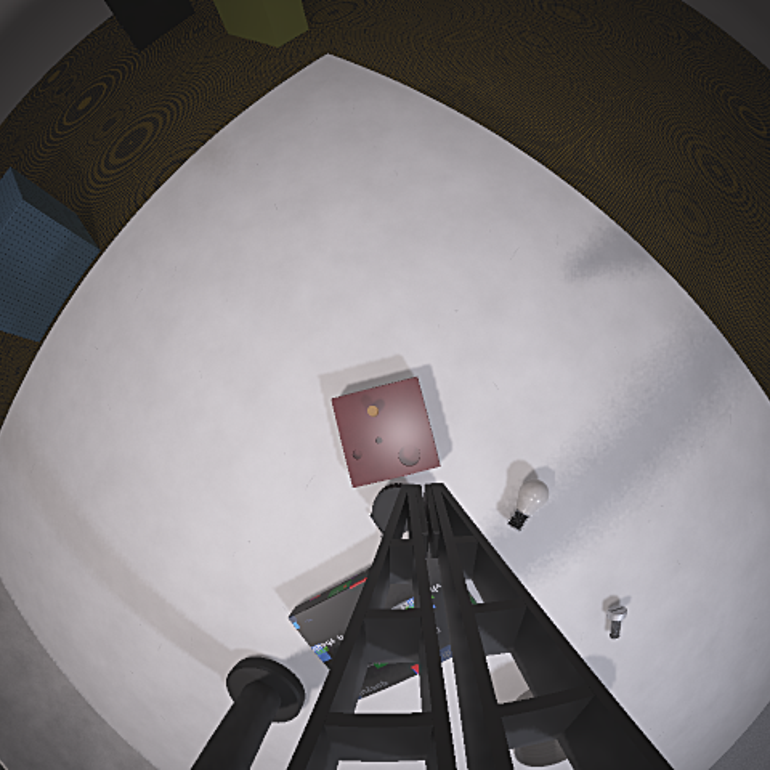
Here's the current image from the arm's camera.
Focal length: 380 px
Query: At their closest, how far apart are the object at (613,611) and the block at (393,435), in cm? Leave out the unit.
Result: 25.2
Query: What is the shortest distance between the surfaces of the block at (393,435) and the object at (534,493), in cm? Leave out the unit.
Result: 7.8
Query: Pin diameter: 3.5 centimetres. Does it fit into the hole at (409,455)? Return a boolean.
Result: false
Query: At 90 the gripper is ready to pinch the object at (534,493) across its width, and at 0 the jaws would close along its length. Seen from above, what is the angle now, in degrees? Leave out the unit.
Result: 58
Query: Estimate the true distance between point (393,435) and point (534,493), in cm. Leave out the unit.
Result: 13.6
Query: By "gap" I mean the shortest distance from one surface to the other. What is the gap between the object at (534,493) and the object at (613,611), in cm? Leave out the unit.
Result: 15.2
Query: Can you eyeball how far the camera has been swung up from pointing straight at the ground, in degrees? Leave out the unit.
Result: 8
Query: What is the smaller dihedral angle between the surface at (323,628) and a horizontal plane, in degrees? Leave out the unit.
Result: 0
